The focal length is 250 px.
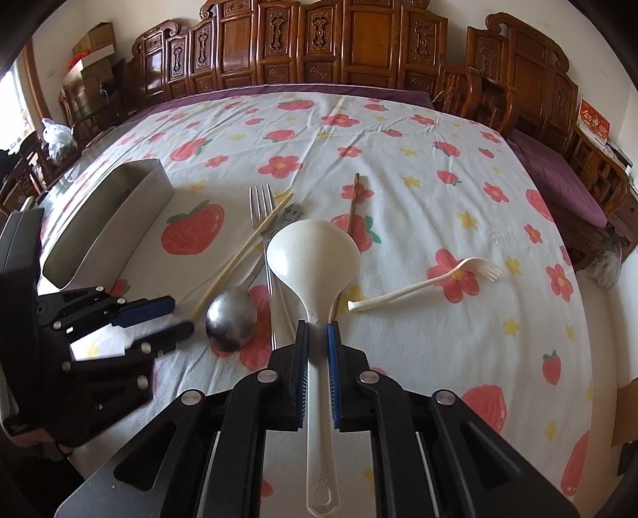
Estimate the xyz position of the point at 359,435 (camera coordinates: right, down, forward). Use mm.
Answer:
(27, 109, 132)

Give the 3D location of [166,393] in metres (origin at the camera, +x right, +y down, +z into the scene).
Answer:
(-0.116, 0.096, 0.146)

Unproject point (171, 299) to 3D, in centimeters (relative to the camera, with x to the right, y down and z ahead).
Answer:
(-12.3, 2.5, 17.9)

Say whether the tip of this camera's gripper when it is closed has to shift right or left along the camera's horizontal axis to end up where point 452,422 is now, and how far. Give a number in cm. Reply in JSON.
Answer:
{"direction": "right", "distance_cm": 3.7}

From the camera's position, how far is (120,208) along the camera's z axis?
0.634ft

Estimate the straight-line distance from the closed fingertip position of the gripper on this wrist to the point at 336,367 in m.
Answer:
0.044

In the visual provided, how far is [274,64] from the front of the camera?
895 millimetres

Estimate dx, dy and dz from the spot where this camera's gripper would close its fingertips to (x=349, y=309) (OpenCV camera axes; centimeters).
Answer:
(2.3, -0.6, 5.1)

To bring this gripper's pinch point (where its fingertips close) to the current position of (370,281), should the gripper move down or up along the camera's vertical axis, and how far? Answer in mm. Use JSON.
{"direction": "up", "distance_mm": 26}

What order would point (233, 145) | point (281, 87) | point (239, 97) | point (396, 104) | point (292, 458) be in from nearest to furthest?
point (292, 458), point (233, 145), point (396, 104), point (239, 97), point (281, 87)

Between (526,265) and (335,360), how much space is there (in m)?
0.253

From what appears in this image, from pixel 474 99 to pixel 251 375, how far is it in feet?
2.365

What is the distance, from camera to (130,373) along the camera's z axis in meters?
0.105

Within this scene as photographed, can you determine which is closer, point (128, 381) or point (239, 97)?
point (128, 381)

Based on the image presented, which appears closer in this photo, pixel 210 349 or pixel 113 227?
pixel 210 349

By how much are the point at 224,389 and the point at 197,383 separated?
0.023 m

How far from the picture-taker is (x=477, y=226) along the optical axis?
0.230m

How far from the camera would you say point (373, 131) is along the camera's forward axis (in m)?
0.350

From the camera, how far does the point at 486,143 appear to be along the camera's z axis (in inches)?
14.18

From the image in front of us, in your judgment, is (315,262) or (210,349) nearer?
(315,262)

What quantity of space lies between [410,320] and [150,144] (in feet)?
1.966

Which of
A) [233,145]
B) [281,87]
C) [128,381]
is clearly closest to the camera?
[128,381]

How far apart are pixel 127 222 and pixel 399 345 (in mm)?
292

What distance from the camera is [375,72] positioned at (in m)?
0.830

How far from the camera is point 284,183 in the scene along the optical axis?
0.274 meters

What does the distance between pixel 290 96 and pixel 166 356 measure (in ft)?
1.917

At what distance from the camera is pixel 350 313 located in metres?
0.182
